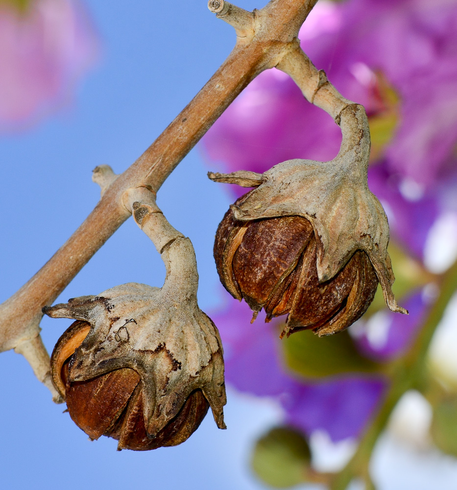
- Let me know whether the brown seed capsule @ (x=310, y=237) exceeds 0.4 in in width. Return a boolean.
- true
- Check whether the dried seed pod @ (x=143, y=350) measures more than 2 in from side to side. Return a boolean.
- false
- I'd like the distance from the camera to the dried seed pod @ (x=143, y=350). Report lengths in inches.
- 4.0 in
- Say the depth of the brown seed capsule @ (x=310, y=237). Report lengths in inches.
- 4.1 in
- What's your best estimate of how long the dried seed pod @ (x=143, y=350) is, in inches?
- 1.2 in
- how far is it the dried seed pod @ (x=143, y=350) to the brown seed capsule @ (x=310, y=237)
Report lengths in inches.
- 0.9 in
